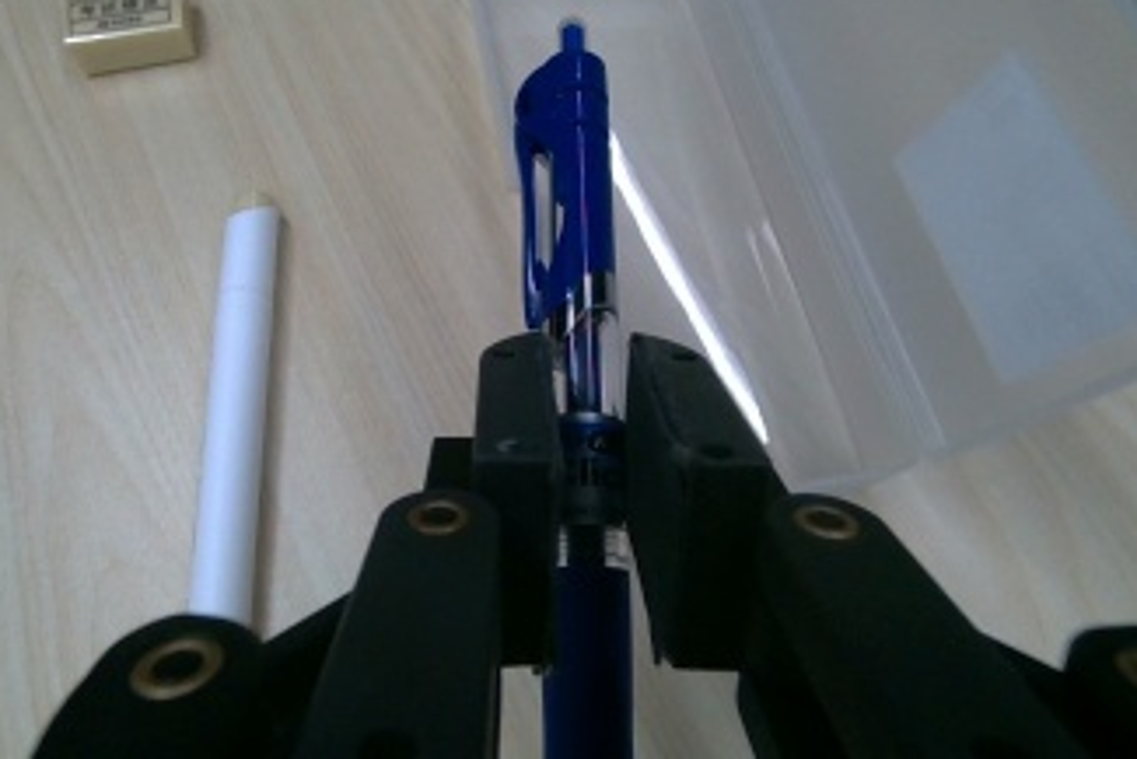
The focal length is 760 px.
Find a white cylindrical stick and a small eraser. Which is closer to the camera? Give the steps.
White cylindrical stick: at (225, 550), depth ≈ 15.6 cm
Small eraser: at (131, 19), depth ≈ 21.1 cm
Compare the depths: 15.6 < 21.1
Closer: white cylindrical stick
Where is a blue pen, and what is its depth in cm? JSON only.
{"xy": [565, 89], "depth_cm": 10.7}
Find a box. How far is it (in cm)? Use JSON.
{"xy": [935, 176], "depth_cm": 15.9}
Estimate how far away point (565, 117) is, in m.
0.11
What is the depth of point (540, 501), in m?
0.07
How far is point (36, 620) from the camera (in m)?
0.16
